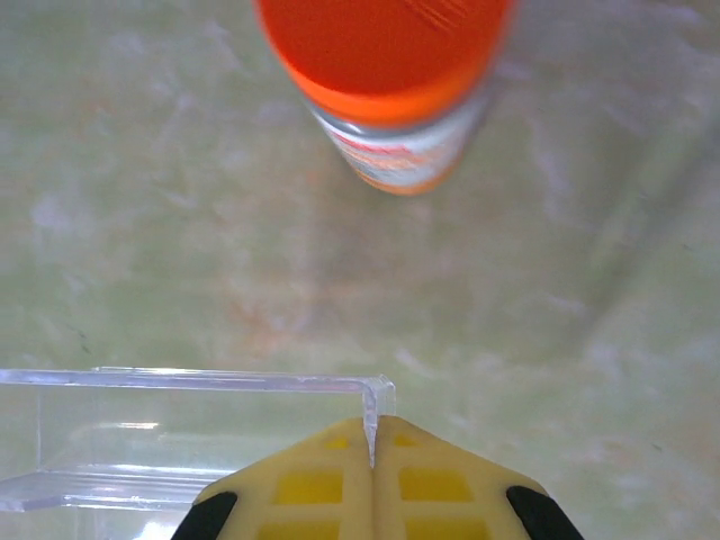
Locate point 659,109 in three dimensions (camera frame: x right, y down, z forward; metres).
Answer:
(0.120, -0.065, 0.176)

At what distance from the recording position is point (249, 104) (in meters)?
0.197

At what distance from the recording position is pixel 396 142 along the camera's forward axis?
0.106m

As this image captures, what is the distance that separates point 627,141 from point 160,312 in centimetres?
21.6

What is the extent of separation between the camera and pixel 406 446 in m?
0.077

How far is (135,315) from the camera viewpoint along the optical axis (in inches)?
8.03

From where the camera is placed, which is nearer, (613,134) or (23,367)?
(613,134)

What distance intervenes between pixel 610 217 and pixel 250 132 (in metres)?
0.159

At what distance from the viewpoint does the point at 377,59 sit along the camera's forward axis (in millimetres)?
82

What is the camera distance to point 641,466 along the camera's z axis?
0.583 feet

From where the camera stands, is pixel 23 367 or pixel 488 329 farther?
pixel 23 367

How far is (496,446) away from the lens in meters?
0.185

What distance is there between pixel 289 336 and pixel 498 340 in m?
0.091

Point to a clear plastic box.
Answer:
[169, 380]

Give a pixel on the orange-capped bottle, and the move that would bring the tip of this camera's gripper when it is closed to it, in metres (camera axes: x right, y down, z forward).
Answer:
(388,79), offset (0.003, -0.072, -0.011)

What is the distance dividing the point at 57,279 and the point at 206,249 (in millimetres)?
78

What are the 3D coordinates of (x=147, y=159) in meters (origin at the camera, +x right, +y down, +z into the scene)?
(-0.100, -0.052, 0.203)

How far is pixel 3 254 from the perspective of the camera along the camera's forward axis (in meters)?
0.213
